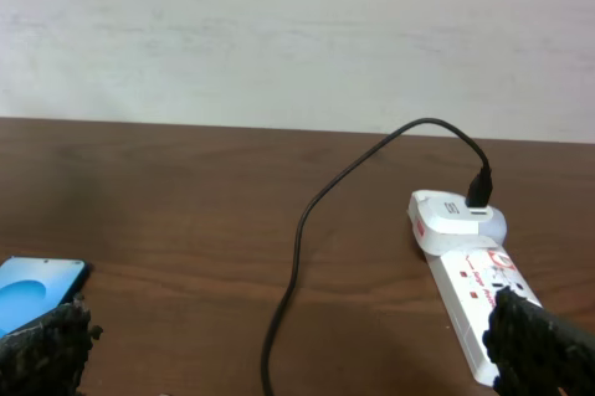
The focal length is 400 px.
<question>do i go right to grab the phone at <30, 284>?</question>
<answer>no</answer>
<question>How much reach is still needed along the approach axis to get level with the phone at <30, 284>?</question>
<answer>roughly 0.185 m</answer>
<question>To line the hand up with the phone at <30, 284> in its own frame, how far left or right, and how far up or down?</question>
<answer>left by 0.197 m and down by 0.128 m</answer>
